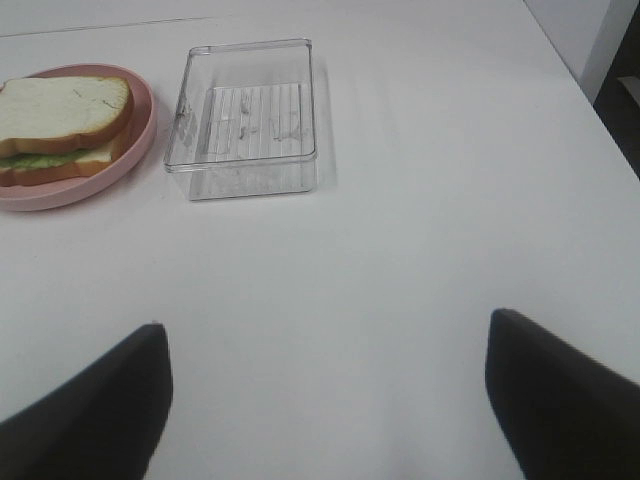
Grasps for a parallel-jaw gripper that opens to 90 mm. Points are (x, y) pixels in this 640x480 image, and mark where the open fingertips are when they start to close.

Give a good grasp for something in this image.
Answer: [[169, 116], [210, 115]]

